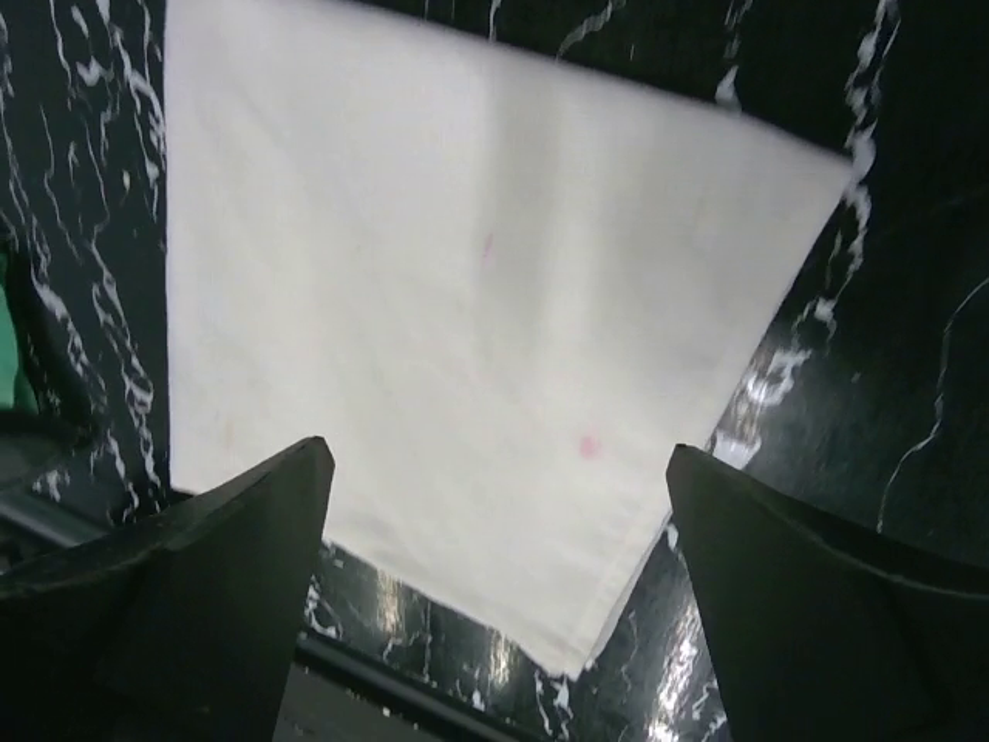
Operator: Compute the distance between the fingertips and the cloth at <469, 262>. [inches]
Robot: 4.1 inches
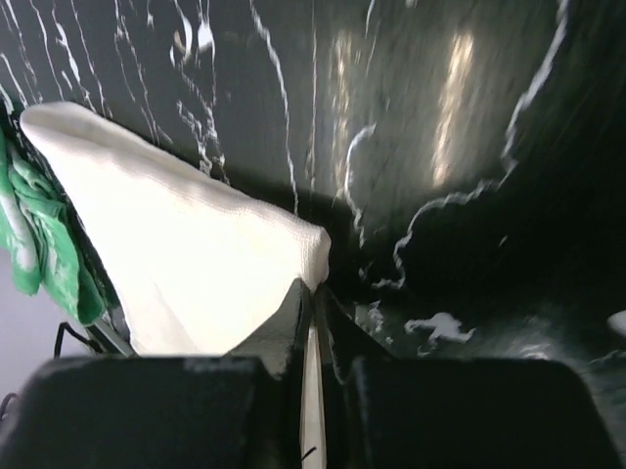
Operator: Compute the distance between the fingertips and the green-and-white mottled cloth at <46, 258>. [inches]
Robot: 16.1 inches
